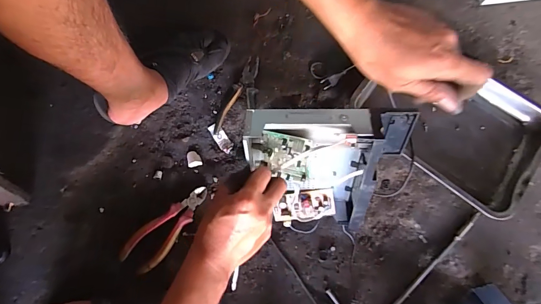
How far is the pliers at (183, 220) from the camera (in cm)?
59.9
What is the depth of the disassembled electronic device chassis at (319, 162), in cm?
52.4
